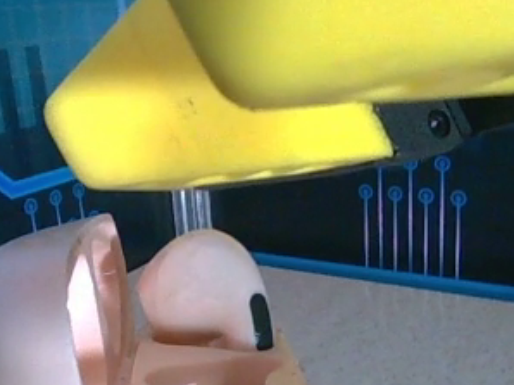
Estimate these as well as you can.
For this image, determine the depth of the pale pink earbud near x=200, y=289. A rough figure will do. Answer in a sentence.
The estimated depth of the pale pink earbud near x=200, y=289 from the camera is 3 inches.

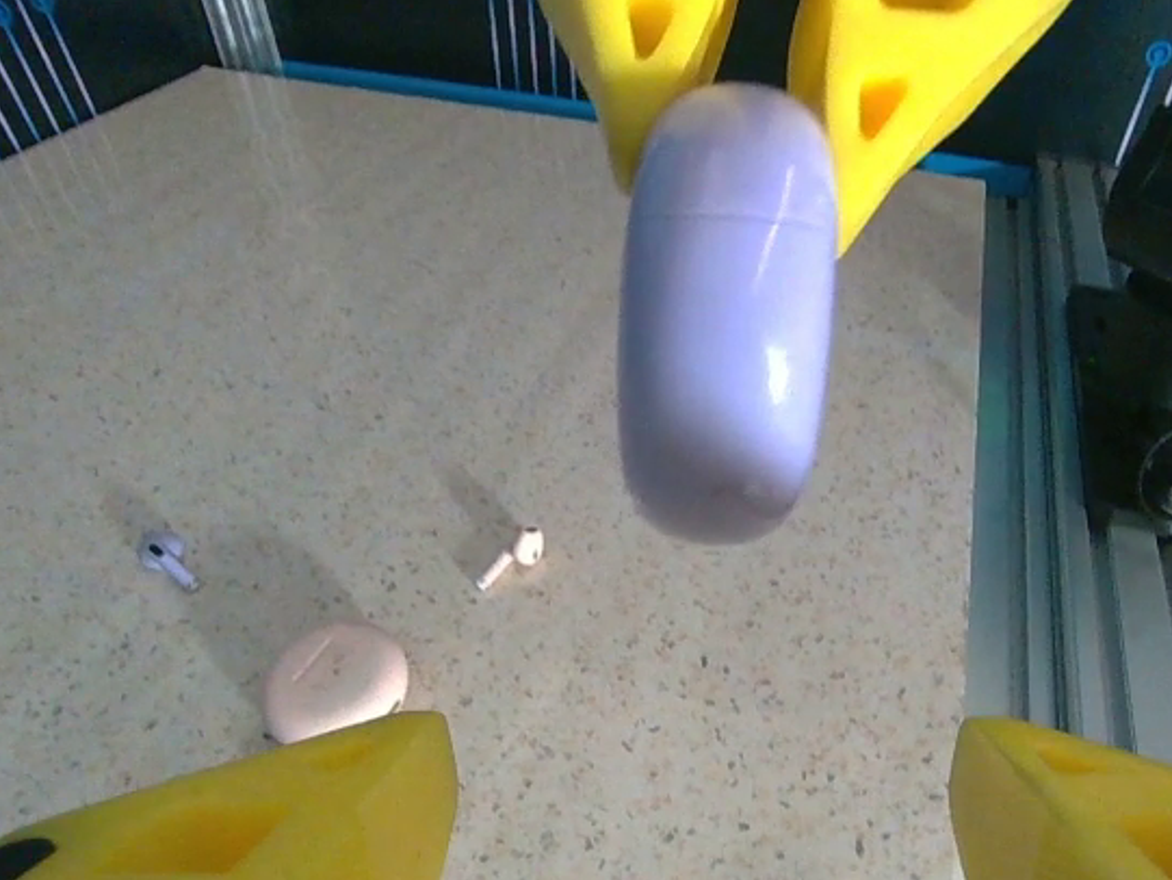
For this image, determine the depth of the lilac charging case near x=731, y=213. A rough figure will do. Answer in a sentence.
The estimated depth of the lilac charging case near x=731, y=213 from the camera is 3 inches.

